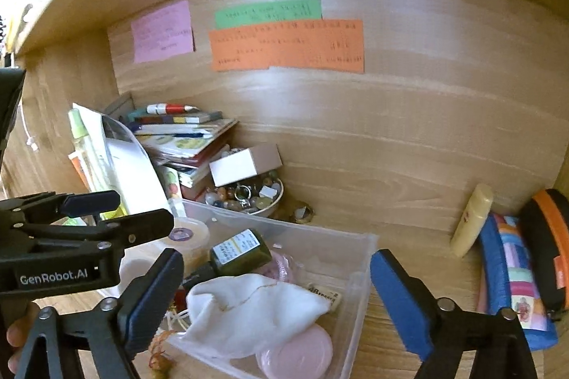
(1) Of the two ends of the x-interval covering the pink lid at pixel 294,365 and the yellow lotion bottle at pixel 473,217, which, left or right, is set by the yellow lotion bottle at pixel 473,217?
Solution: right
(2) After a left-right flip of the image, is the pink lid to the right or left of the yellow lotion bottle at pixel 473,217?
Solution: right
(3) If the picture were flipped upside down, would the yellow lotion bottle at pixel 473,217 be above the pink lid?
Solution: no
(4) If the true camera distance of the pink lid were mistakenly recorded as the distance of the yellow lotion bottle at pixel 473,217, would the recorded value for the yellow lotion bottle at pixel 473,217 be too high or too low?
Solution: too low
